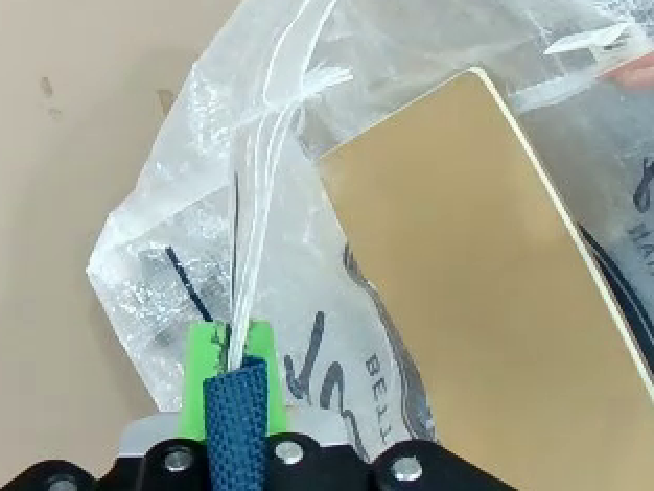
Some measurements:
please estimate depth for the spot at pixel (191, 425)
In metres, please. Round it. About 0.12 metres.
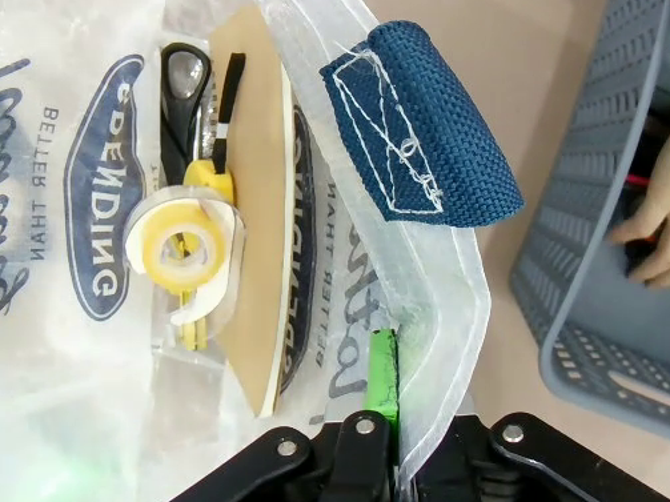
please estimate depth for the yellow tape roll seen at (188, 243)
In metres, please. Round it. About 0.21 metres.
